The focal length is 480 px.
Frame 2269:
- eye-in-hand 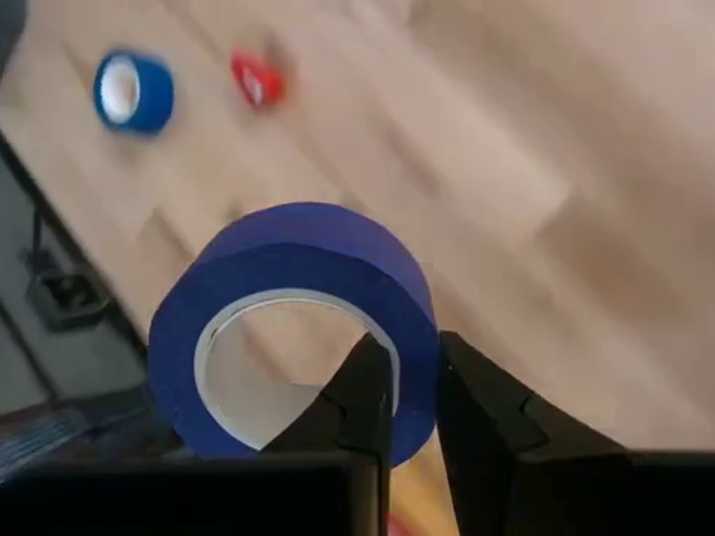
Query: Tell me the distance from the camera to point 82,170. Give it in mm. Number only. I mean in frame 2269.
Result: 449
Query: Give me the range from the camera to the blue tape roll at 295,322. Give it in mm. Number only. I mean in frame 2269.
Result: 345
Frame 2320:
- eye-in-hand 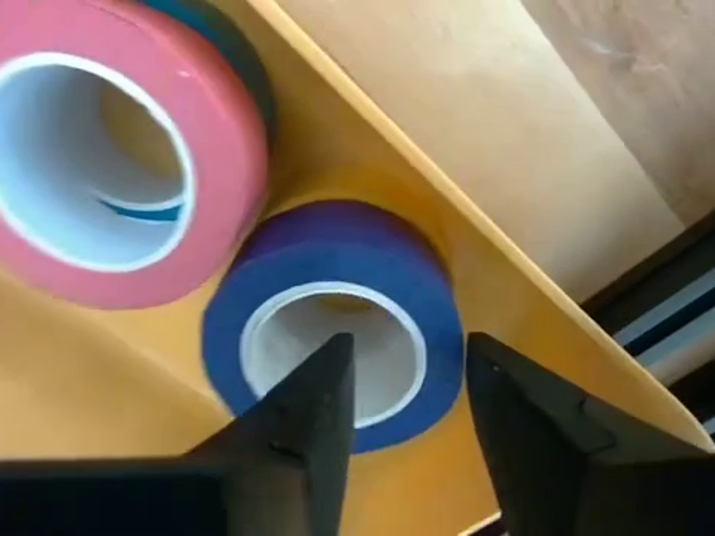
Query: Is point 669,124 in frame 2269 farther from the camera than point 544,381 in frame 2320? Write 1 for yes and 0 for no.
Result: 1
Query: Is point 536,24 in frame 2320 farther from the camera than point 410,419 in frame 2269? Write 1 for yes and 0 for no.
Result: 1
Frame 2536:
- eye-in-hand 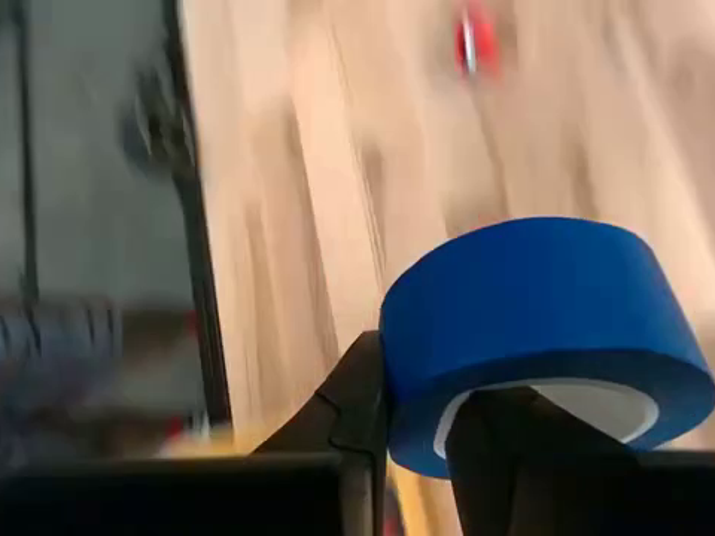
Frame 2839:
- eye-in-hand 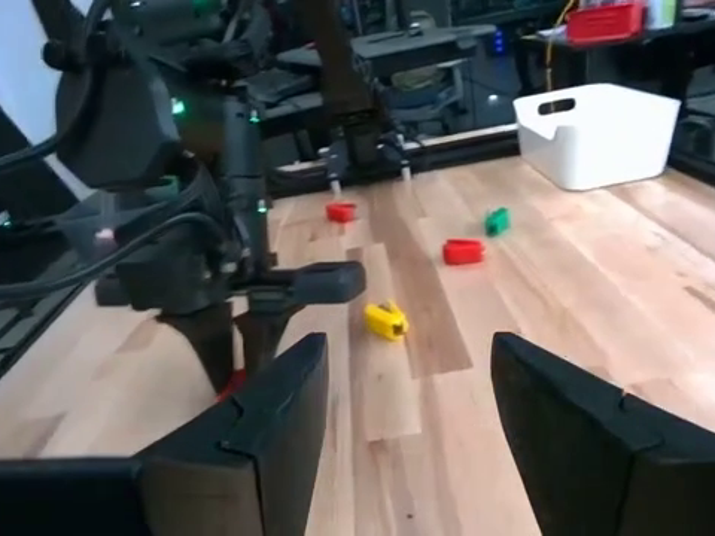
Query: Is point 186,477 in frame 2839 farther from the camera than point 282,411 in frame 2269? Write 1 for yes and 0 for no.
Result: 0
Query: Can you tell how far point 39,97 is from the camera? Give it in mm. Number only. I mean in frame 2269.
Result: 472
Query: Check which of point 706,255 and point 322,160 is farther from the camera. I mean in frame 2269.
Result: point 322,160
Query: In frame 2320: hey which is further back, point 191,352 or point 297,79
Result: point 191,352
